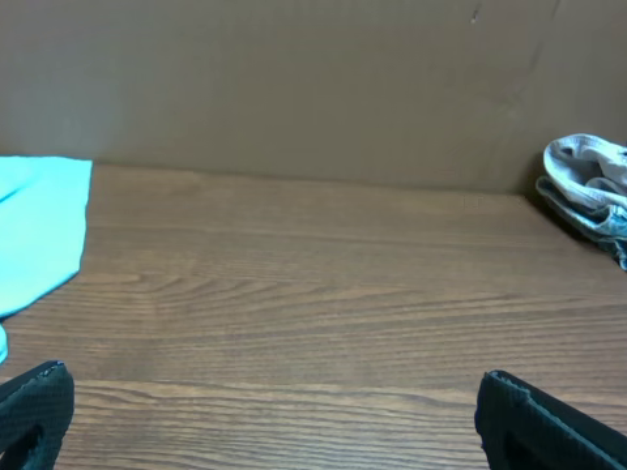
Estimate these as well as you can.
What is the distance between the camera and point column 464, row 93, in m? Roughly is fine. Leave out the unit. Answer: 0.58
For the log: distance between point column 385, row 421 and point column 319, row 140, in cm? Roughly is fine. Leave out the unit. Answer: 40
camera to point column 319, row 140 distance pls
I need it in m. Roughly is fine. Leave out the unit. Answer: 0.60
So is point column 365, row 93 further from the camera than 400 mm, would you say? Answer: Yes
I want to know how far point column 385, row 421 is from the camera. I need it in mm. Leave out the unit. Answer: 290
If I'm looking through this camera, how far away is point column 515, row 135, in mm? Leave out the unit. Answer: 629
